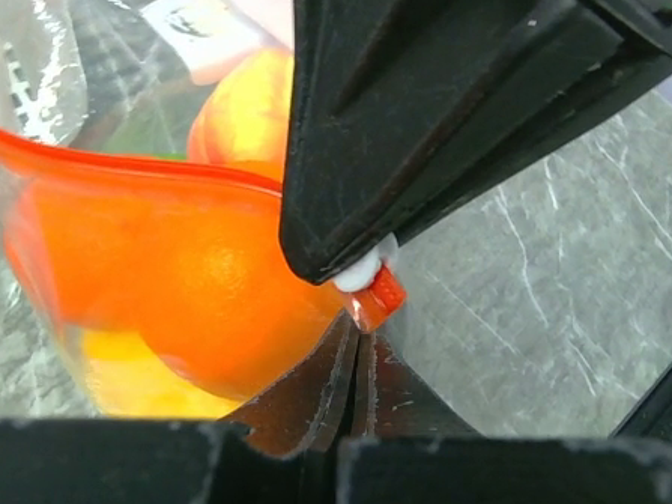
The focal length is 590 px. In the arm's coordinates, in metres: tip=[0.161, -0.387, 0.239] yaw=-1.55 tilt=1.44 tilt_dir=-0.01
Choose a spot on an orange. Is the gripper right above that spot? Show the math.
Orange: at (226, 313)
Where the gripper would land: (365, 323)
Error right in the picture: about -0.034 m
Error up in the picture: about -0.002 m
Picture right, in the arm's axes = (cos(yaw), sin(yaw)) = (cos(-1.55), sin(-1.55)) = (0.021, -1.000)
Picture up, in the arm's axes = (-sin(yaw), cos(yaw)) = (1.000, 0.021)
Move = error right * picture right + error up * picture up = -0.034 * (0.021, -1.000) + (-0.002) * (1.000, 0.021) = (-0.003, 0.034) m
New position = tip + move = (0.161, -0.387) + (-0.003, 0.034) = (0.158, -0.353) m
Length of the move = sqrt((-0.003)^2 + 0.034^2) = 0.034 m
Lined up (within 0.02 m)? 0.034 >= 0.02, so no
